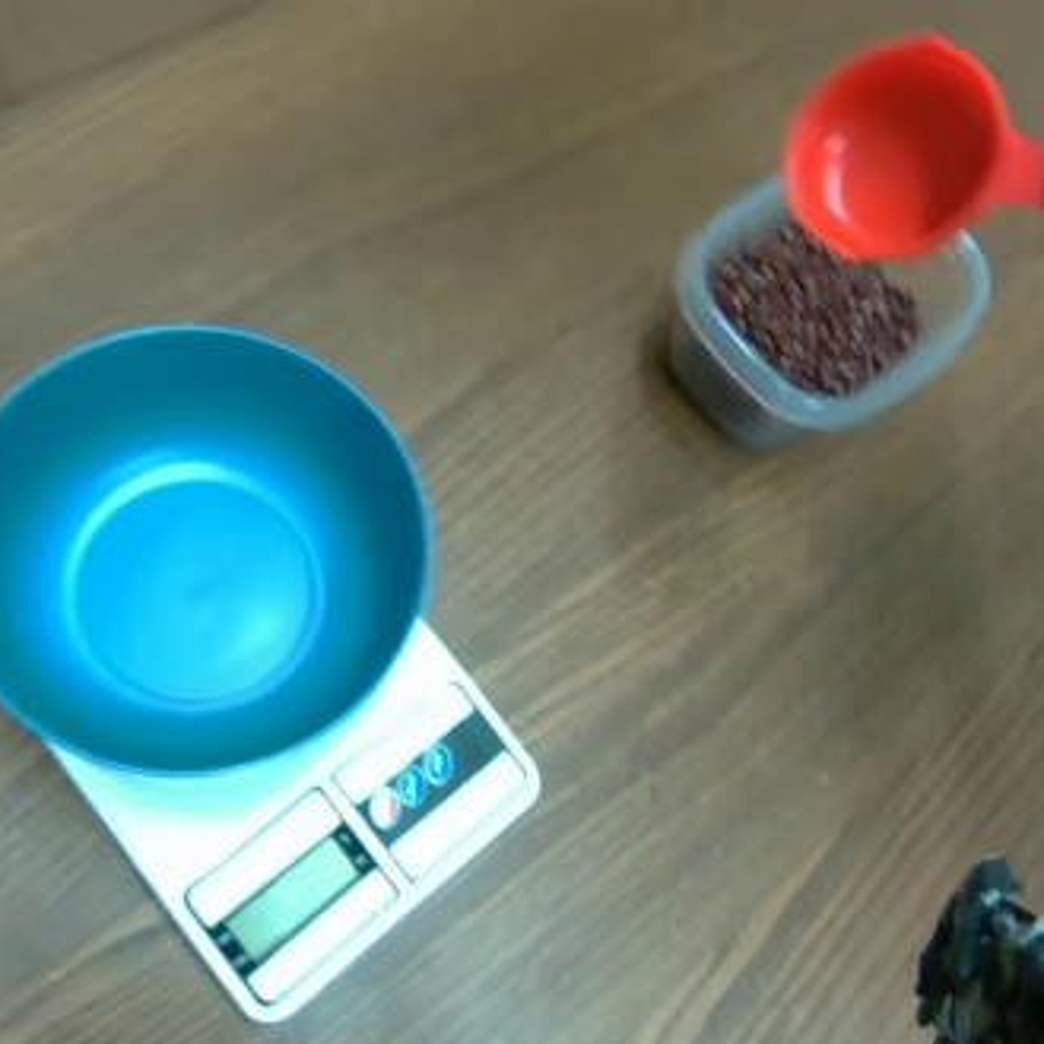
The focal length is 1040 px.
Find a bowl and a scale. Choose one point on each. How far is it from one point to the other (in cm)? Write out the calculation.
Bowl: pixel (188, 537), depth ≈ 42.1 cm
Scale: pixel (296, 852), depth ≈ 40.8 cm
Offset across the image ≈ 13.3 cm
Depth offset = 42.1 - 40.8 = 1.3 cm
Distance = √(offset across the image² + depth offset²) = √(13.3² + 1.3²) = 13.4 cm
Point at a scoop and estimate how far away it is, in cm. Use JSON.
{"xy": [909, 157], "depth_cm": 32.2}
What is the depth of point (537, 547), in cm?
49.7
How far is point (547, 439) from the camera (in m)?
0.52
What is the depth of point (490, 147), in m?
0.57
